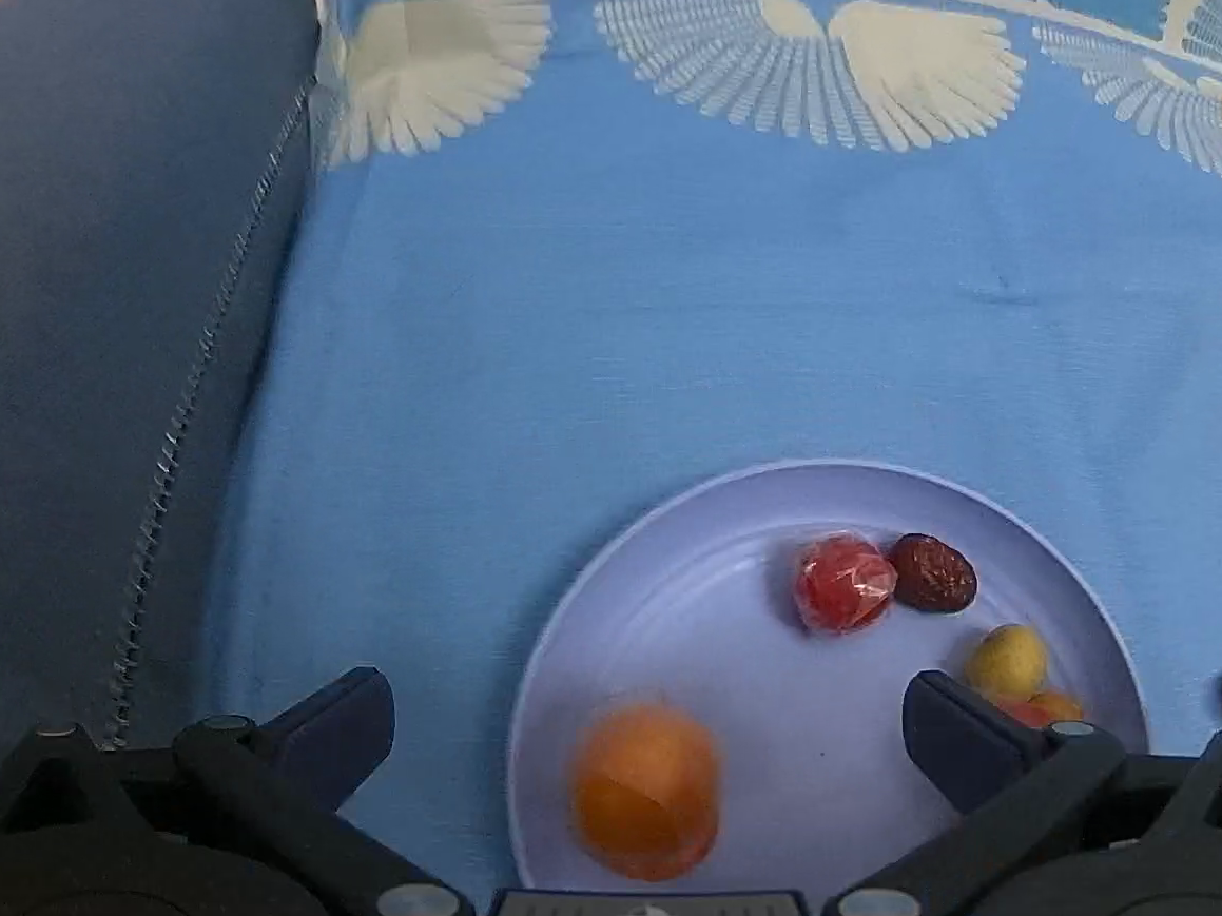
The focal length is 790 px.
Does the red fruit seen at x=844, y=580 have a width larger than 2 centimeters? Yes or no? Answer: yes
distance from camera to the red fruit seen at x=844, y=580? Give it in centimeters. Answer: 23.4 centimeters
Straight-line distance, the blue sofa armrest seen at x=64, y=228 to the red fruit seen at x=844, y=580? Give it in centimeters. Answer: 27.3 centimeters
